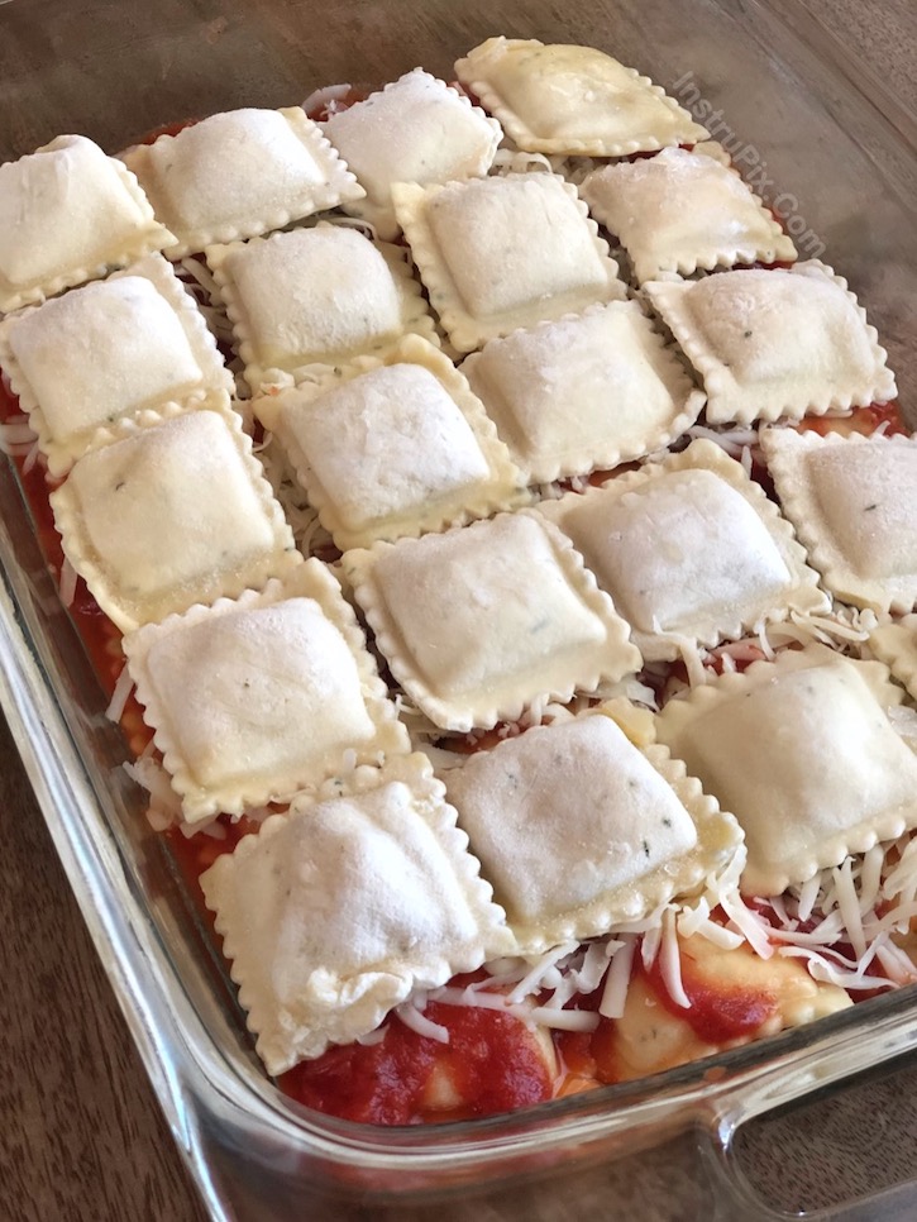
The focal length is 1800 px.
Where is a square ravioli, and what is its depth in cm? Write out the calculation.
Location: (350, 912)
Edge pixels: (242, 1003), (454, 824)
Apparent size = sqrt((454 - 242)^2 + (1003 - 824)^2) = 277 px
True size: about 5.2 cm
Depth = focal length * true size / apparent size = 1800 * 5.2 / 277 = 33.8 cm
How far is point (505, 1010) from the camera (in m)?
0.342
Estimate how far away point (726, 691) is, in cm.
37.8
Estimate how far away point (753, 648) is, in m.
0.388
